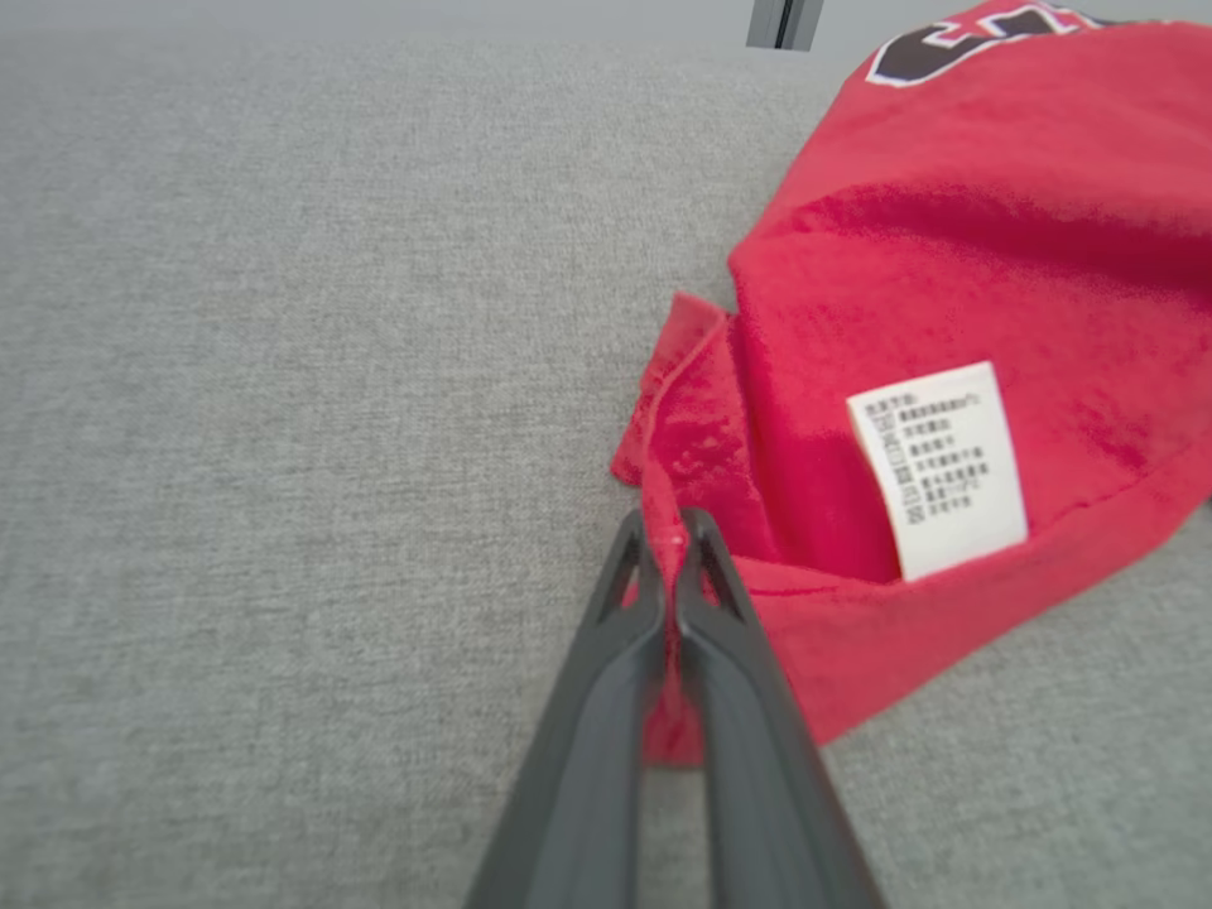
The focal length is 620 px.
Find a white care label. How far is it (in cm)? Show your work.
Location: (942, 471)
Opposite edges: (918, 378), (975, 559)
Apparent size = sqrt((975 - 918)^2 + (559 - 378)^2) = 190 px
True size: about 3.4 cm
Distance from the camera = focal length * true size / apparent size = 620 * 3.4 / 190 = 11.1 cm
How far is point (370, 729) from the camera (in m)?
0.10
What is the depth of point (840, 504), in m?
0.12
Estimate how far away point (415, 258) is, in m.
0.16
